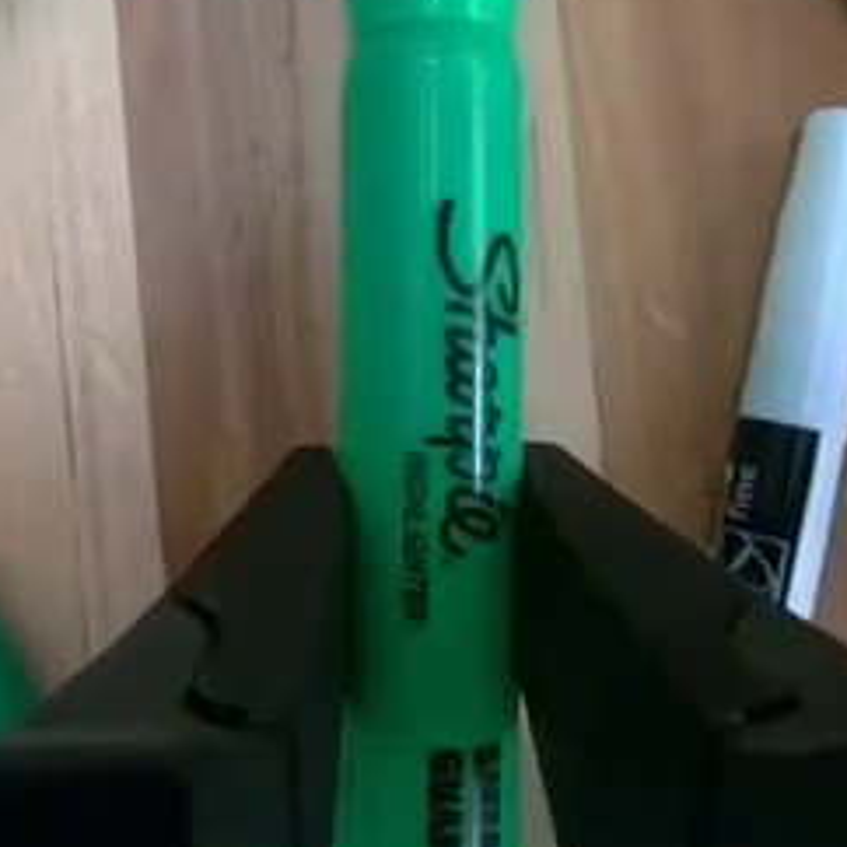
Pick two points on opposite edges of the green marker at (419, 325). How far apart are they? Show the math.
True span: about 1.5 cm
Edges: (346, 325), (521, 325)
Span in pixels = 521 - 346 = 175 px
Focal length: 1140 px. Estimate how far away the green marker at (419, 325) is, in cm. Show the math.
Distance from the camera = focal length * true span / span in pixels = 1140 * 1.5 / 175 = 9.8 cm
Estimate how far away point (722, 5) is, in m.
0.110
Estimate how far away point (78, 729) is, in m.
0.058
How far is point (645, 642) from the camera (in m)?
0.067
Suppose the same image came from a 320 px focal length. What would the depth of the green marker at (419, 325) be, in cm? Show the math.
Distance from the camera = focal length * true span / span in pixels = 320 * 1.5 / 175 = 2.7 cm
